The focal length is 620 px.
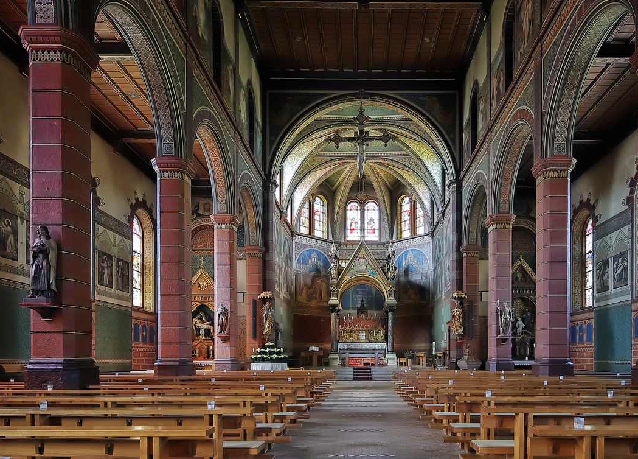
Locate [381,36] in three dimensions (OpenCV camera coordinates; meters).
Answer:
(2.20, -6.78, 21.97)

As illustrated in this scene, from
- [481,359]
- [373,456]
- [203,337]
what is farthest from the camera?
[203,337]

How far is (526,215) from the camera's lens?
2662 cm

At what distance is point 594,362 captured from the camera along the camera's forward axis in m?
22.0

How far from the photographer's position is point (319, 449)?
7.32 m

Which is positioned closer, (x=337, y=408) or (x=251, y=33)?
(x=337, y=408)

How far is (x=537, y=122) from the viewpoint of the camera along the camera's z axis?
548 inches

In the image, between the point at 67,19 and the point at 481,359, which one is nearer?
the point at 67,19

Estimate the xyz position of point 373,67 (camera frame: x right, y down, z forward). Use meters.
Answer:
(2.17, -6.34, 24.49)

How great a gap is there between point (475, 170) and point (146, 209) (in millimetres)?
13008

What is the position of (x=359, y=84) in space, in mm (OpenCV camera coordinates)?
(1617, -5767, 24828)

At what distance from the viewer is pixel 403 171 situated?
3388cm

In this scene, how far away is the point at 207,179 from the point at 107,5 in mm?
18005

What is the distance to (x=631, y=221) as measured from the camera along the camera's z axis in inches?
759

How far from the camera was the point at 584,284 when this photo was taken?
24.0 m

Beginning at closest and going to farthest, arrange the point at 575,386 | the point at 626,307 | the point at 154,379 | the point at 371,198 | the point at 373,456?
1. the point at 373,456
2. the point at 575,386
3. the point at 154,379
4. the point at 626,307
5. the point at 371,198

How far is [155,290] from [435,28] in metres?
15.0

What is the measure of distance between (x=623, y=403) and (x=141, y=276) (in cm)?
2202

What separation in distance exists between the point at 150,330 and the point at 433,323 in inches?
605

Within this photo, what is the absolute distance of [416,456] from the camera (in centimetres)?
677

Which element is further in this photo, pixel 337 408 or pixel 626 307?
pixel 626 307

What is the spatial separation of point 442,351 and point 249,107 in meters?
14.0

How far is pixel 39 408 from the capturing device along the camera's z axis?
468 cm
